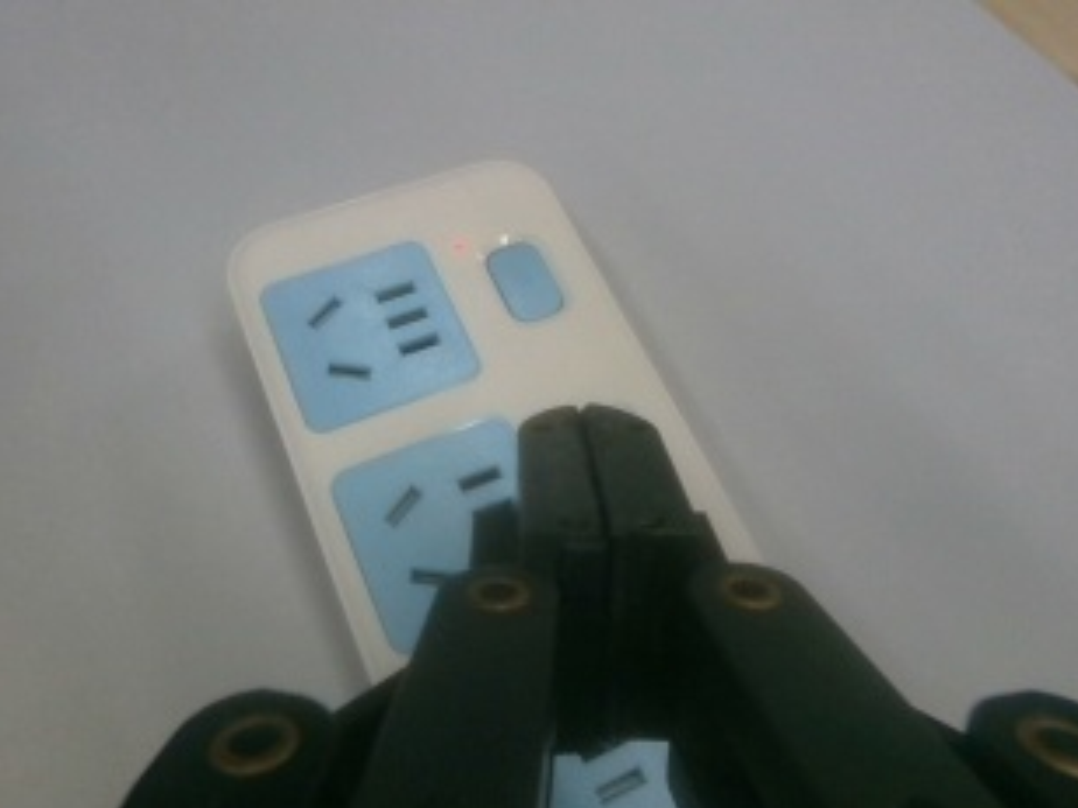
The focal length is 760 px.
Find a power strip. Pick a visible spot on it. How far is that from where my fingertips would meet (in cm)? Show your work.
Where the fingertips would meet: pixel (573, 463), depth ~ 11.2 cm
Power strip: pixel (435, 323), depth ~ 14.9 cm
Forward = object depth - fingertip depth = 14.9 - 11.2 = 3.7 cm
Right of the fingertips ~ -2.4 cm
Down from the fingertips ~ -2.5 cm
Straight-line distance = sqrt(forward**2 + right**2 + down**2) = sqrt(3.7**2 + (-2.4)**2 + (-2.5)**2) = 5.1 cm
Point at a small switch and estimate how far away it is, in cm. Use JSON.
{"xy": [523, 274], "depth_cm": 15.6}
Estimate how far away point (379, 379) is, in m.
0.143
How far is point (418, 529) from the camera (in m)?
0.132
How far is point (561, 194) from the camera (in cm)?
20.3
